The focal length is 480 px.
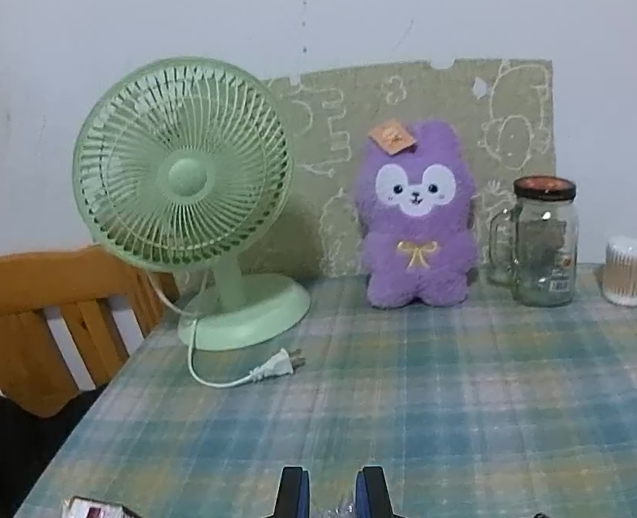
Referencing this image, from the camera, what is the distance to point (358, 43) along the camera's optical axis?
21.71 inches

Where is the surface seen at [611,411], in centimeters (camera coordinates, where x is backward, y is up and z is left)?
(-33.3, -11.6, -24.8)

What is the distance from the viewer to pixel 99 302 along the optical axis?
2.403ft

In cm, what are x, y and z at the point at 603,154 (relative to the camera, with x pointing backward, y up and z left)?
(-54.0, 15.6, -36.6)

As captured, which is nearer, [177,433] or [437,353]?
[177,433]

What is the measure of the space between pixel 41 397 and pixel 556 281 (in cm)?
94.9

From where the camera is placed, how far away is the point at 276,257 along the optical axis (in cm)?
67.8

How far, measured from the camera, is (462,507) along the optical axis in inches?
11.02

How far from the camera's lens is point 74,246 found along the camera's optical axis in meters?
0.714

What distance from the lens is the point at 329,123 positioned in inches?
23.49

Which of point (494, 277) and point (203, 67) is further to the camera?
point (494, 277)

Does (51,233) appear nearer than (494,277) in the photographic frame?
No

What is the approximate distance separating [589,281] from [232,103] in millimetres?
473

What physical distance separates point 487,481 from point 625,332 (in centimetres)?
26.5

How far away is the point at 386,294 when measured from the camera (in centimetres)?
54.8

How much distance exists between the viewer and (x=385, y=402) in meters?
0.402

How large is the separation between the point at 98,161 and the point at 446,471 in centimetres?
40.2

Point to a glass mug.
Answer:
(504, 248)
